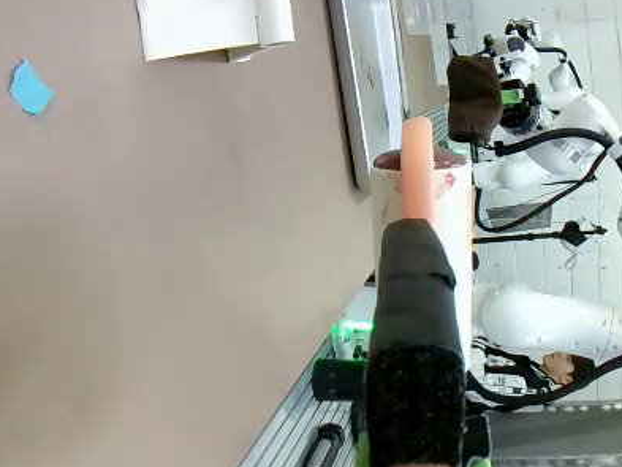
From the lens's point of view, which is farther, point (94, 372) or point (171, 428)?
point (171, 428)

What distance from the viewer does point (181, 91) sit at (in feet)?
1.430

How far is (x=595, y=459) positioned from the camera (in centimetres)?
353.0

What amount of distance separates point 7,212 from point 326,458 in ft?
2.703

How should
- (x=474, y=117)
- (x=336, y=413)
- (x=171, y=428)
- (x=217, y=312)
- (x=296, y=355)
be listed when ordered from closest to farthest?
1. (x=171, y=428)
2. (x=217, y=312)
3. (x=296, y=355)
4. (x=474, y=117)
5. (x=336, y=413)

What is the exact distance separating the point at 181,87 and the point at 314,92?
0.982ft

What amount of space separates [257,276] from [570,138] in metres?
0.794

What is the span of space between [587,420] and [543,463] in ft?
2.142

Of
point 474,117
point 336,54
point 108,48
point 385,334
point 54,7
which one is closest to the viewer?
point 385,334

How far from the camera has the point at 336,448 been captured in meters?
1.005

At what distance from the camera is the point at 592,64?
354.0cm

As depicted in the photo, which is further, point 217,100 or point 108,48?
point 217,100

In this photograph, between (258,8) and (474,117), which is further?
(474,117)

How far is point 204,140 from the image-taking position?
0.465 meters

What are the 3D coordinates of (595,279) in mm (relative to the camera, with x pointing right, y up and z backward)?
(2077, -316, -3839)

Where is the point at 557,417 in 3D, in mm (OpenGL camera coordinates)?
(1965, -1465, -4143)

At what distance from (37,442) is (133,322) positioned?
11.1 centimetres

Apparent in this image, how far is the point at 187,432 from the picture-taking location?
408 mm

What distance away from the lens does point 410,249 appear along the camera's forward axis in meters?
0.134

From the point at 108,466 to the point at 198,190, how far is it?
221 mm

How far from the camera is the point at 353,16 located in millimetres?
880

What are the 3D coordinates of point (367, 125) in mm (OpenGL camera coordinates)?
(91, 176, -925)

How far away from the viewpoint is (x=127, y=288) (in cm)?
36.3
